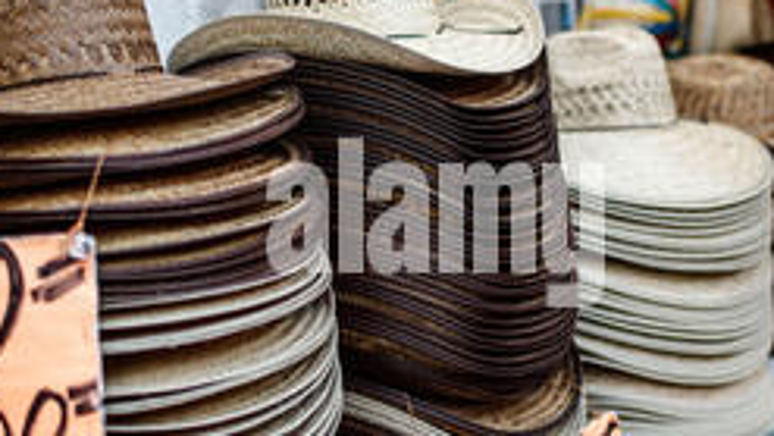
Identify whichever of the stack of straw hats located at column 161, row 343 and the white straw hat located at column 371, row 10 lies farther from the camera.
the white straw hat
Estimate the distance between the camera and the tan straw hat located at column 42, row 54.
967 mm
Quick check: how far is the tan straw hat located at column 42, row 54 from the stack of straw hats located at column 161, row 343?
258 mm
Tell me the distance from the camera to the hat crown located at column 48, row 26.
968 mm
Of the spot at column 173, row 1 and the spot at column 434, row 73, which is a longer way from the camera?
the spot at column 173, row 1
The spot at column 408, row 246 is how far from the camera?
1110 mm
